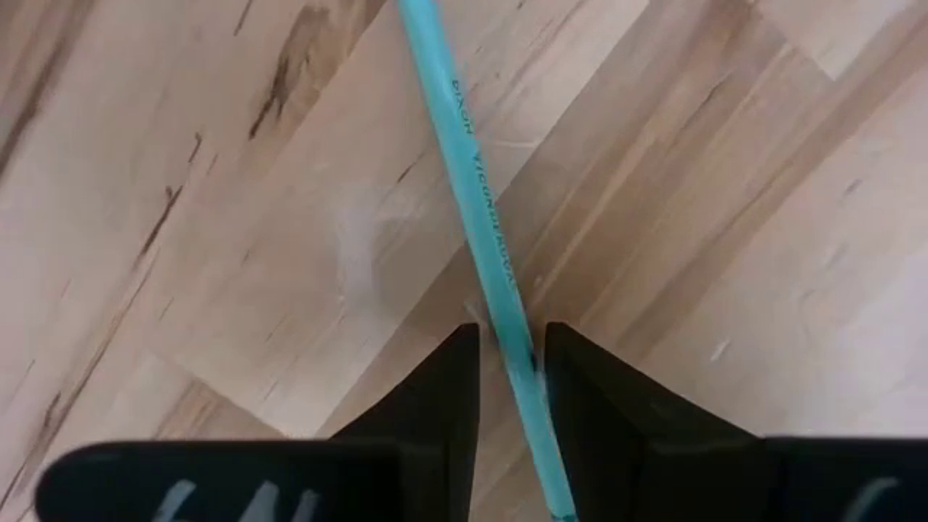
How far sideways must you move the gripper to be aligned with the pale teal-blue pencil? 1.7 centimeters to the left
how far is the pale teal-blue pencil in front of gripper along the direction its pointing about 1.0 centimeters
Based on the hand-eye camera, up or down to aim at the pale teal-blue pencil? up
